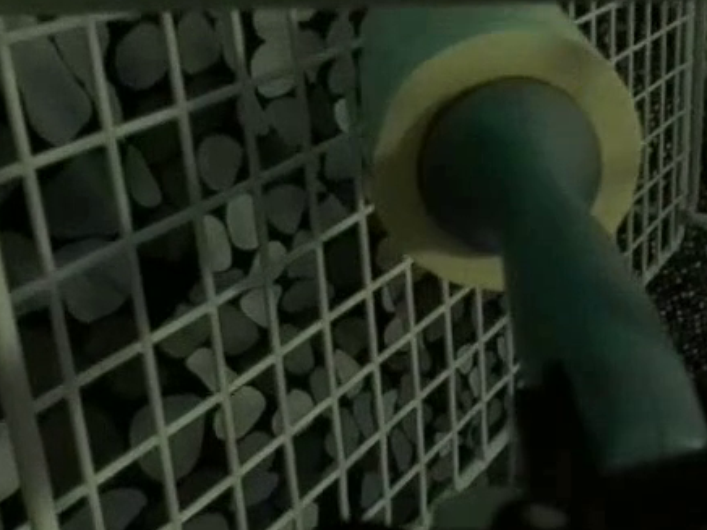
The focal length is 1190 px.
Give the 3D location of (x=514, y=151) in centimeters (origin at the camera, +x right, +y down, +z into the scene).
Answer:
(3.0, -2.1, 21.8)

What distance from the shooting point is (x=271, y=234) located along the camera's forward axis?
613 mm

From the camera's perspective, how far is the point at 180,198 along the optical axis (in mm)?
553

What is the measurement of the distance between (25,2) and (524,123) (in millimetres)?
92

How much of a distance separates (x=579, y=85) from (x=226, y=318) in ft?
1.232

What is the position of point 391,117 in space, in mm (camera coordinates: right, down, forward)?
(8, -28, 232)

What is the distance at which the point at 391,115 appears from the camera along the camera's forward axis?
0.231m

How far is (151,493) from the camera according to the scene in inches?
21.58

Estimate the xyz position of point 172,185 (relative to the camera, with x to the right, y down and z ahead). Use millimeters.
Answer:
(-82, -36, 548)

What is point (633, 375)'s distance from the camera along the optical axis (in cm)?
15.9

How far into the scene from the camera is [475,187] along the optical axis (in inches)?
8.77

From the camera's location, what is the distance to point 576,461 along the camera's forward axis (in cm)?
14.2

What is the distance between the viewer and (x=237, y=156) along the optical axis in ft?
1.924

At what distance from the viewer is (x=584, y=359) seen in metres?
0.165
